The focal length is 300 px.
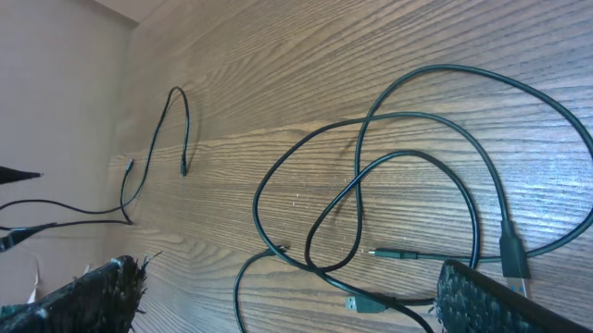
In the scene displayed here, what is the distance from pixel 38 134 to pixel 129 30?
38.0 cm

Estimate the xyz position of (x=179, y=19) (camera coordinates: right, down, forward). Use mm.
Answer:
(-251, -317, 652)

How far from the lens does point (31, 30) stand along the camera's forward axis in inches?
28.45

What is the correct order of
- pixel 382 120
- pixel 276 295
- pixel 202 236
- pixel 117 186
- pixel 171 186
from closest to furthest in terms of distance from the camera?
pixel 382 120 → pixel 276 295 → pixel 202 236 → pixel 171 186 → pixel 117 186

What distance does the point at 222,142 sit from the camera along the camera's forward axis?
46.2 centimetres

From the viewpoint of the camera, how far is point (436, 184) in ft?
0.802

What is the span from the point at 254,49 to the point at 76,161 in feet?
2.075

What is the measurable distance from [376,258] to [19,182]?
837 mm

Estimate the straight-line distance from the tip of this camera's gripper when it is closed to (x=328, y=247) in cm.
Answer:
21.9

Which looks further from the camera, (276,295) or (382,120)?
(276,295)

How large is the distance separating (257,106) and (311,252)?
213 millimetres

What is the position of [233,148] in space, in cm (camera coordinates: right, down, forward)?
(-8.8, -2.4, 43.9)

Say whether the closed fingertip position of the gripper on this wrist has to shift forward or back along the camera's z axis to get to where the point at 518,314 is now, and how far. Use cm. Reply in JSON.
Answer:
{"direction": "back", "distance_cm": 3.2}

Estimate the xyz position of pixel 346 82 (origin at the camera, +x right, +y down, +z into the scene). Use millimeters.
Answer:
(55, -88, 321)

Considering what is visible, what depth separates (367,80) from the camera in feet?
0.997

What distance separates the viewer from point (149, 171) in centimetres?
63.0

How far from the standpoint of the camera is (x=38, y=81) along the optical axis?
73.2 cm

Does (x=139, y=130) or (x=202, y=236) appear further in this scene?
(x=139, y=130)

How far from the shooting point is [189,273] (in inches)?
18.51

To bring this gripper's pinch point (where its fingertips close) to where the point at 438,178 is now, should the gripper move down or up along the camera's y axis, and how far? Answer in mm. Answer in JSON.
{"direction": "up", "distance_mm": 24}

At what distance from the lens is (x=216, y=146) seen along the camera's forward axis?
0.473 m

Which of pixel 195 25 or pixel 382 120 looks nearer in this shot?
pixel 382 120

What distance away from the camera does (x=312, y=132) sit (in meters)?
0.342

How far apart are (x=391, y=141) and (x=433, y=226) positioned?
0.082 meters

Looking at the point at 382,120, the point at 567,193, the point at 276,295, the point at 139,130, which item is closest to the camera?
the point at 567,193

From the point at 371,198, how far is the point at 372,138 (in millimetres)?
58

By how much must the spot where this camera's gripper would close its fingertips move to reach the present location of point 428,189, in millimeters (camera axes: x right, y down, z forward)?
(111, -15, 153)
